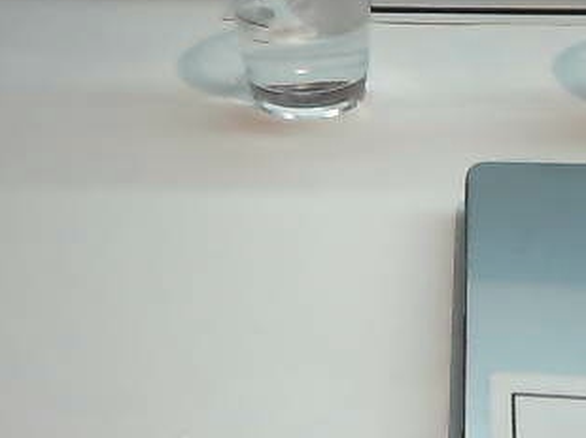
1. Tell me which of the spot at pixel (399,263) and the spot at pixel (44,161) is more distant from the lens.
The spot at pixel (44,161).
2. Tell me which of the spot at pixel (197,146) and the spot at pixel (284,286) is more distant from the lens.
The spot at pixel (197,146).
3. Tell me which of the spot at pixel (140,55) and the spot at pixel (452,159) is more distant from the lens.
The spot at pixel (140,55).
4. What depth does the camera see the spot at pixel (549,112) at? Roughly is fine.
446 millimetres.
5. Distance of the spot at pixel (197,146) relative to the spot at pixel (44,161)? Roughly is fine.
75 millimetres.
